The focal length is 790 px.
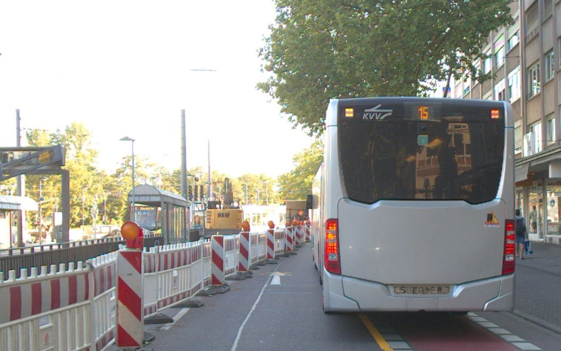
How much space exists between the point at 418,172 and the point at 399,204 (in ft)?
1.49

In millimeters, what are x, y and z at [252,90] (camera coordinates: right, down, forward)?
(-1187, -3508, 34792)

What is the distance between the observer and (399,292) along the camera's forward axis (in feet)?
31.8

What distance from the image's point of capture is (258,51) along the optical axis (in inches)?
1394

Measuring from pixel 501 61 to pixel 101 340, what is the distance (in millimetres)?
41311

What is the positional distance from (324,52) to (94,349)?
28.0 meters

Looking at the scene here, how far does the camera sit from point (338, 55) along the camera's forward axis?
35.3 m

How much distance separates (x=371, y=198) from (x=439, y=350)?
196 centimetres

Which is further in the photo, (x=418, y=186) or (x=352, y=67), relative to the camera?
(x=352, y=67)

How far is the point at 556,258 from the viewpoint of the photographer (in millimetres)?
25534

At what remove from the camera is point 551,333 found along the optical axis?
10.6 m

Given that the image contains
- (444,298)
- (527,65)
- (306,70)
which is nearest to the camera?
(444,298)

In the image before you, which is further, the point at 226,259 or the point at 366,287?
the point at 226,259

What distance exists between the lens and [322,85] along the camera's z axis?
3603 cm

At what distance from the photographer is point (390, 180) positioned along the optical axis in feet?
32.0

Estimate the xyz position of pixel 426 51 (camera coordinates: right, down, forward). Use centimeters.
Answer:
(579, -469, 3127)

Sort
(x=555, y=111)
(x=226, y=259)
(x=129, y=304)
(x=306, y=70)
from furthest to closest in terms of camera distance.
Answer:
(x=306, y=70), (x=555, y=111), (x=226, y=259), (x=129, y=304)

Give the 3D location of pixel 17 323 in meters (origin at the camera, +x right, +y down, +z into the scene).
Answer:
(-2.06, 1.11, 6.40)

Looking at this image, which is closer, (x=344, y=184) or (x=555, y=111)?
(x=344, y=184)

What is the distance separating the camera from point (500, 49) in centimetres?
4677

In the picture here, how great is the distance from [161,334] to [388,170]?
3.77 metres

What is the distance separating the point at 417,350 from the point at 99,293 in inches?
147

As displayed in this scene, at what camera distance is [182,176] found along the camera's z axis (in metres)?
51.2
